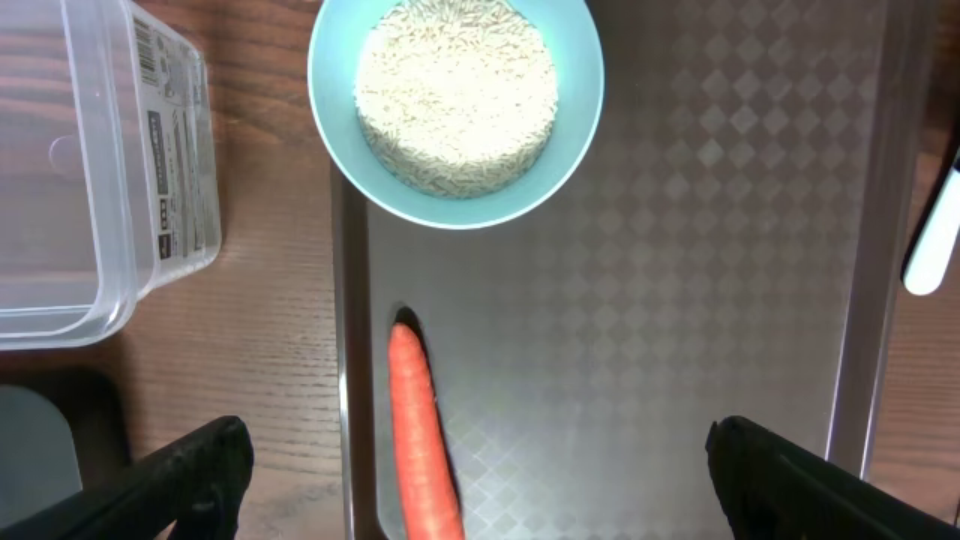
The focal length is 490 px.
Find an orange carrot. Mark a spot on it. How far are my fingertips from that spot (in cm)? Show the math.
Where the fingertips would meet: pixel (479, 442), depth ~ 9.5 cm
Orange carrot: pixel (428, 495), depth ~ 25.0 cm
Ahead = object depth - fingertip depth = 25.0 - 9.5 = 15.5 cm
Right of the fingertips ~ -2.8 cm
Down from the fingertips ~ 8.2 cm
Straight-line distance = sqrt(ahead**2 + right**2 + down**2) = sqrt(15.5**2 + (-2.8)**2 + 8.2**2) = 17.8 cm
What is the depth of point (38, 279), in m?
0.242
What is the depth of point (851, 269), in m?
0.274
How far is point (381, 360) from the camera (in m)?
0.260
